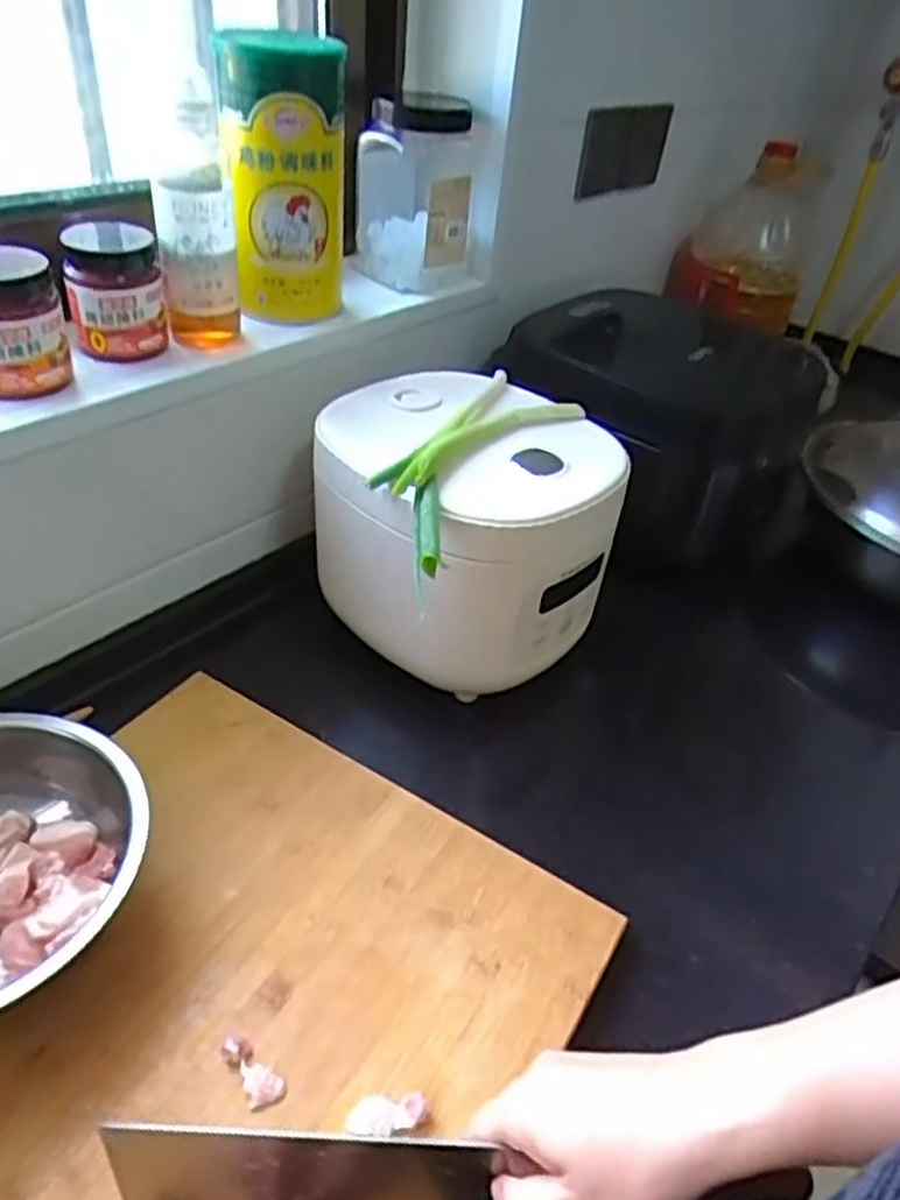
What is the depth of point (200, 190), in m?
0.63
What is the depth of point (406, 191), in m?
0.77
